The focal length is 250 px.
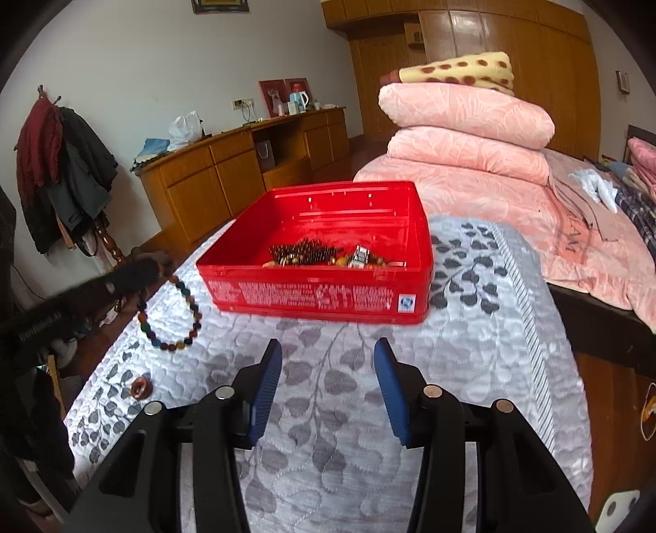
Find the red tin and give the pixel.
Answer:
[328,263]

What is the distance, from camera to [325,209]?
0.416 metres

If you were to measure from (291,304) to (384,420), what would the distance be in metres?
0.140

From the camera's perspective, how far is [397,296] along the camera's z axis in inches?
8.32

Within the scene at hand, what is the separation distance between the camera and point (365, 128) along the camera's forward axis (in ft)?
11.790

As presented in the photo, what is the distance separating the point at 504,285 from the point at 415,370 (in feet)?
0.765

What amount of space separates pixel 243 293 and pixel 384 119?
4.080 m

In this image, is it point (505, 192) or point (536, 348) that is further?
point (505, 192)

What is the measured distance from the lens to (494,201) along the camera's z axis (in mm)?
568

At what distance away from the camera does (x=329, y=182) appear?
6.872 ft

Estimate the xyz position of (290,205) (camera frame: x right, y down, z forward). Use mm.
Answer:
(-65, -130, 424)

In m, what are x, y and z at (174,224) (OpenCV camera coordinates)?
(-1.004, -0.361, 1.408)

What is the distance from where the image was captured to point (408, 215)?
0.388 metres

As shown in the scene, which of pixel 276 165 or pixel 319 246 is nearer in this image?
pixel 319 246

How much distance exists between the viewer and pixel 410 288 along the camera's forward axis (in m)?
0.203

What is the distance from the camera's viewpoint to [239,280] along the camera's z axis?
0.243 m

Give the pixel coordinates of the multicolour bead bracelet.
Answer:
[172, 316]

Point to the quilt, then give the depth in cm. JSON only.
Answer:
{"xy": [471, 369], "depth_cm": 18.1}

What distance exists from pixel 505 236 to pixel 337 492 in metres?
0.393

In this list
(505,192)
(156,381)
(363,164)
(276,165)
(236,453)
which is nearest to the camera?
(236,453)
